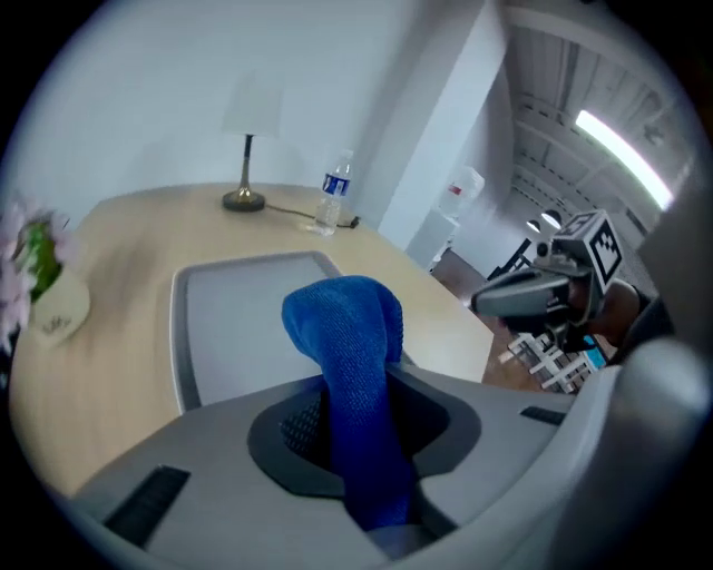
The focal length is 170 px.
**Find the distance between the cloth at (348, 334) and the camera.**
3.6 in

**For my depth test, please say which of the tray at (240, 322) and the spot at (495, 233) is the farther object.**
the spot at (495, 233)

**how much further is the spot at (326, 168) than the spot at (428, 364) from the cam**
20.7 in

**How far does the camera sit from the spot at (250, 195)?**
16.4 in

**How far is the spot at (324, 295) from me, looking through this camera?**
4.1 in

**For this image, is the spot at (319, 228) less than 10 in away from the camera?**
no

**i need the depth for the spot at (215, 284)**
8.1 in

